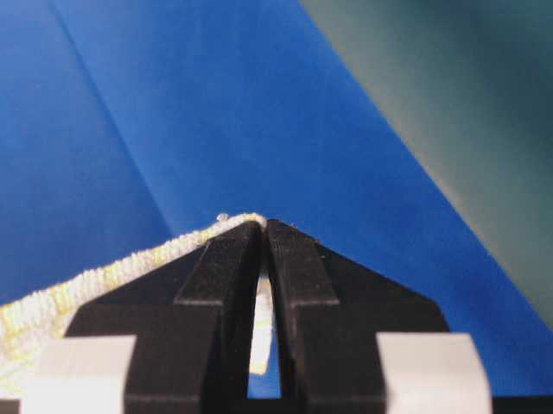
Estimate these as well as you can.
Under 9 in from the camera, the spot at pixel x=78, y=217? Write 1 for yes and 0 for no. 0
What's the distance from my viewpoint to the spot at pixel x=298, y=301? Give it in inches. 3.6 in
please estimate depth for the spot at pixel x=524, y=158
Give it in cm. 35.1 cm
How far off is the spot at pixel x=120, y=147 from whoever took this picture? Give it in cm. 35.2 cm
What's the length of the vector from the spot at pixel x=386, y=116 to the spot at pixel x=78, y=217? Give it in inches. 8.0 in
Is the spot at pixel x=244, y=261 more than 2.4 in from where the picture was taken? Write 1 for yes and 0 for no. 1
